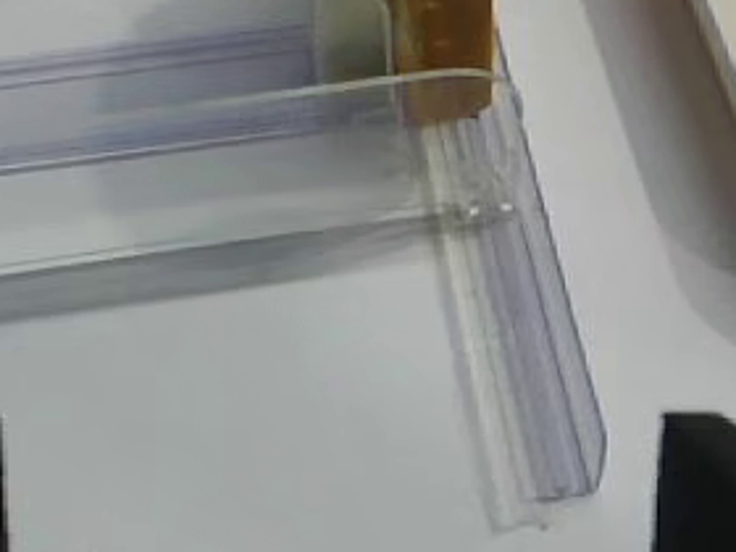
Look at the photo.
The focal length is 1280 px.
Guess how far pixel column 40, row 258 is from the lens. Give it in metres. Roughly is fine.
~0.33 metres.
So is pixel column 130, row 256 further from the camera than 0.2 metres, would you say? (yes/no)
Yes.
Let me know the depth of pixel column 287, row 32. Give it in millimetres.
~365 millimetres.
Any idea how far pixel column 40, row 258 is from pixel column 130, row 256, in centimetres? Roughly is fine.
~2 centimetres.
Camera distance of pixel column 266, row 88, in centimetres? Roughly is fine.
~35 centimetres.
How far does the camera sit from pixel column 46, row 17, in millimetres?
~372 millimetres.
